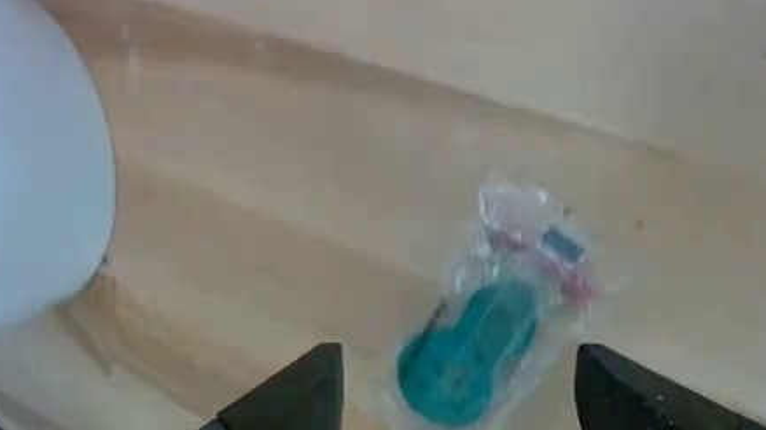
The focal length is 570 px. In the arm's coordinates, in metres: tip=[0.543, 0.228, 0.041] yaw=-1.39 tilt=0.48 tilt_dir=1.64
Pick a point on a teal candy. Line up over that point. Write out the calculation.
Teal candy: pixel (452, 359)
Spot straight below the gripper: (520, 328)
Offset right in the picture ≈ -0.016 m
Offset up in the picture ≈ -0.009 m
Picture right, in the arm's axes = (cos(yaw), sin(yaw)) = (cos(-1.39), sin(-1.39)) = (0.180, -0.984)
Picture up, in the arm's axes = (-sin(yaw), cos(yaw)) = (0.984, 0.180)
Move = offset right · picture right + offset up · picture up = -0.016 · (0.180, -0.984) + (-0.009) · (0.984, 0.180) = (-0.012, 0.014) m
Target = tip + move = (0.543, 0.228) + (-0.012, 0.014) = (0.531, 0.242) m
Length of the move = √((-0.012)² + 0.014²) = 0.018 m
Already lined up (within 0.02 m)? 0.018 < 0.02, so yes
